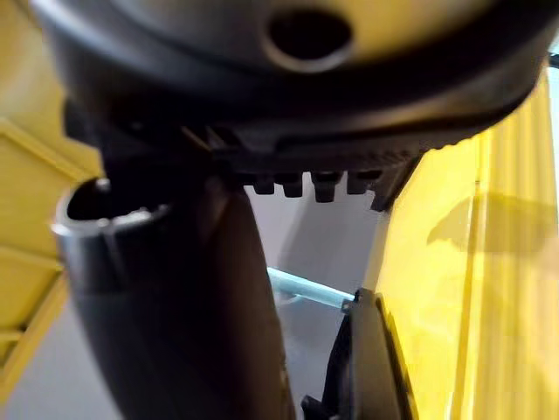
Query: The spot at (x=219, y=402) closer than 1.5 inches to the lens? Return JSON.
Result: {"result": false}
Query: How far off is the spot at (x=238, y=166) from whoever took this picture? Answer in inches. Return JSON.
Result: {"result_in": 2.5}
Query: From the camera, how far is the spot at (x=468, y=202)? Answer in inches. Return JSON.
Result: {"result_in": 5.9}
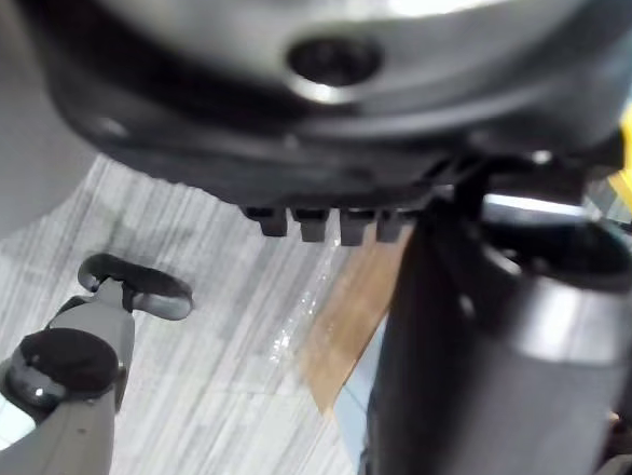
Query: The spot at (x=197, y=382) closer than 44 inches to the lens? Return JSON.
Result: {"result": true}
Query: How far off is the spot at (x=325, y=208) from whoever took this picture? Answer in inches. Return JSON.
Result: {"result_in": 3.4}
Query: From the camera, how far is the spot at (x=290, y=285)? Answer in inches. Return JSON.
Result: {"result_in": 29.6}
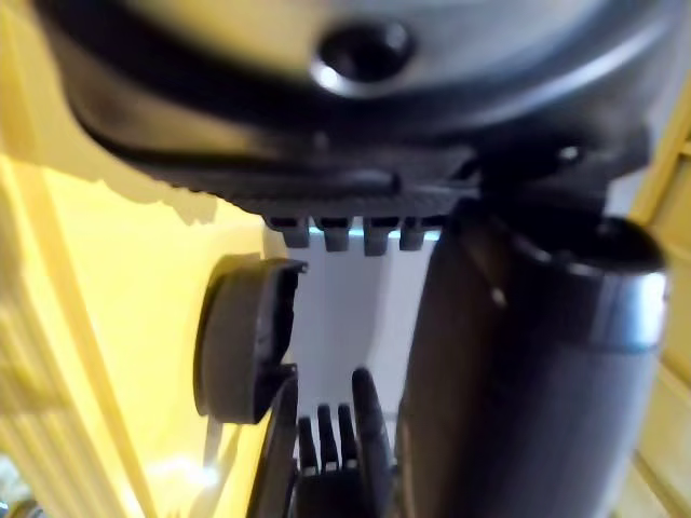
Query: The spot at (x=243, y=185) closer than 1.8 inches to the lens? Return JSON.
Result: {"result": false}
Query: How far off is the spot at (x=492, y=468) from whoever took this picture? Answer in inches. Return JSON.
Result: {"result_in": 2.0}
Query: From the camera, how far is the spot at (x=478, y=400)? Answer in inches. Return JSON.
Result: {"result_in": 1.9}
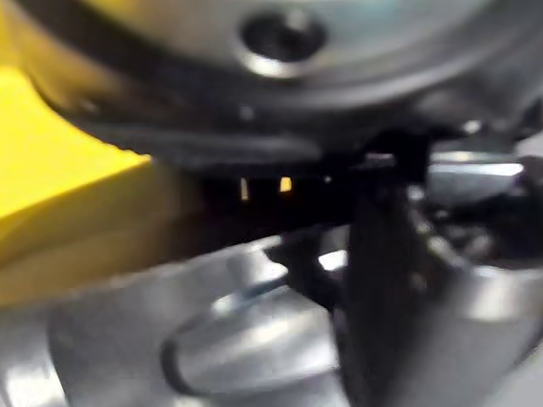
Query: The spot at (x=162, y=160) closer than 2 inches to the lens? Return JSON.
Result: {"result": false}
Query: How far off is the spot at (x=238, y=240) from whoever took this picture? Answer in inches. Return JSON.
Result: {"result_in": 2.9}
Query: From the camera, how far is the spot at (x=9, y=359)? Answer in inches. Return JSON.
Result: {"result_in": 4.0}
